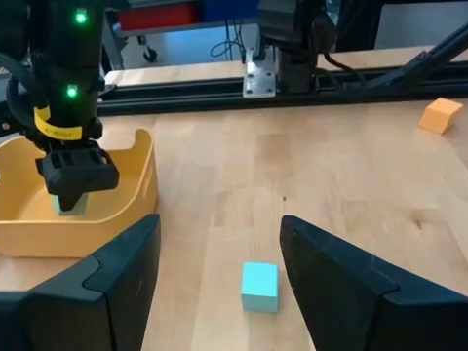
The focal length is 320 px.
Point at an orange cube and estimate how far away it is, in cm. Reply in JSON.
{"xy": [441, 112], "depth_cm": 38.1}
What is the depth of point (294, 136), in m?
0.437
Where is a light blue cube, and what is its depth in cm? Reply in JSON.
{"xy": [259, 282], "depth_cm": 26.3}
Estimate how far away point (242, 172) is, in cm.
40.2
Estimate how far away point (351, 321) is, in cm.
6.7
